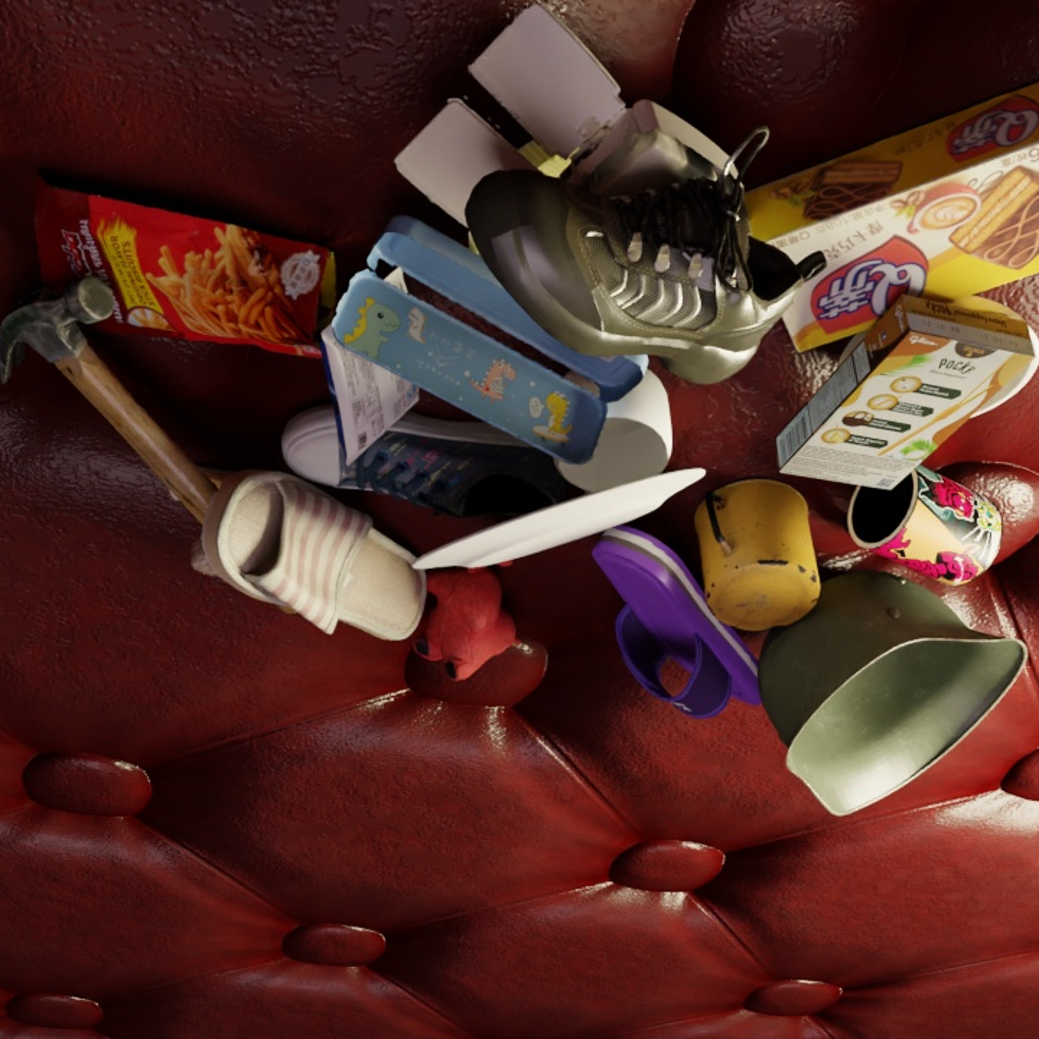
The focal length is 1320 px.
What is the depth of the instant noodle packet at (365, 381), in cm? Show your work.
Edges: (399, 268), (341, 470)
Physical size across the line of sight ≈ 15.5 cm
Size in pixels = √((399 − 341)² + (470 − 268)²) = 210 px
Depth = focal length × physical size ÷ size in pixels = 1320 × 15.5 ÷ 210 = 97.4 cm
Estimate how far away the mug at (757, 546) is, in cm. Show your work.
Edges: (757, 479), (757, 632)
Physical size across the line of sight ≈ 13.1 cm
Size in pixels = 632 − 479 = 153 px
Depth = focal length × physical size ÷ size in pixels = 1320 × 13.1 ÷ 153 = 113.0 cm
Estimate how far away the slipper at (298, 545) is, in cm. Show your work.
Edges: (210, 504), (423, 610)
Physical size across the line of sight ≈ 19.6 cm
Size in pixels = √((423 − 210)² + (610 − 504)²) = 238 px
Depth = focal length × physical size ÷ size in pixels = 1320 × 19.6 ÷ 238 = 108.7 cm
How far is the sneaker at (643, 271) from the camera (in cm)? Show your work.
Edges: (480, 255), (824, 255)
Physical size across the line of sight ≈ 20.3 cm
Size in pixels = 824 − 480 = 344 px
Depth = focal length × physical size ÷ size in pixels = 1320 × 20.3 ÷ 344 = 77.9 cm
